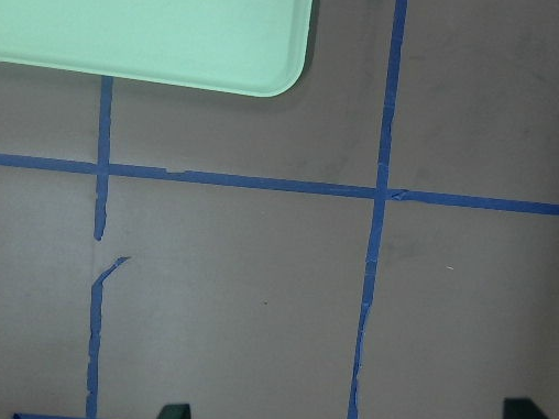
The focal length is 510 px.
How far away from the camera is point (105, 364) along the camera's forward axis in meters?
0.470

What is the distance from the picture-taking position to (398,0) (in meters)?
0.434

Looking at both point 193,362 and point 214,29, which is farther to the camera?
point 193,362

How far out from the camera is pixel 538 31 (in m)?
0.435

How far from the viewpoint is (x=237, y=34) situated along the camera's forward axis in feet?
1.434

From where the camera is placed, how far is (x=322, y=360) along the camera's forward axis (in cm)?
46.7

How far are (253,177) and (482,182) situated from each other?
0.668ft

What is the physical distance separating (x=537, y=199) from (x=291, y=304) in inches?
9.52

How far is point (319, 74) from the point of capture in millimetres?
441

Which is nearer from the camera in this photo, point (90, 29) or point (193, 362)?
point (90, 29)

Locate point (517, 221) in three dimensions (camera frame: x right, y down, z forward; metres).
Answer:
(0.215, 0.011, 0.452)

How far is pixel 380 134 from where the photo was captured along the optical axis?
17.55 inches

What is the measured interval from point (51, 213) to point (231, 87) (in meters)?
0.193

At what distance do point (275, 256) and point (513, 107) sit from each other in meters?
0.247

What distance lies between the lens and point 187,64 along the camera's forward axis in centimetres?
44.0

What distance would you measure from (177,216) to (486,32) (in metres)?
0.311

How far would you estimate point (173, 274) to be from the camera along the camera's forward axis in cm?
46.1

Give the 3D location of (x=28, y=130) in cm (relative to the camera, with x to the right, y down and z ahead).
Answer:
(-21.5, -6.7, 45.0)

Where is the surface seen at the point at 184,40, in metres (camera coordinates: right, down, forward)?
(-0.079, -0.142, 0.438)

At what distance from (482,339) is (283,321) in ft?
0.612
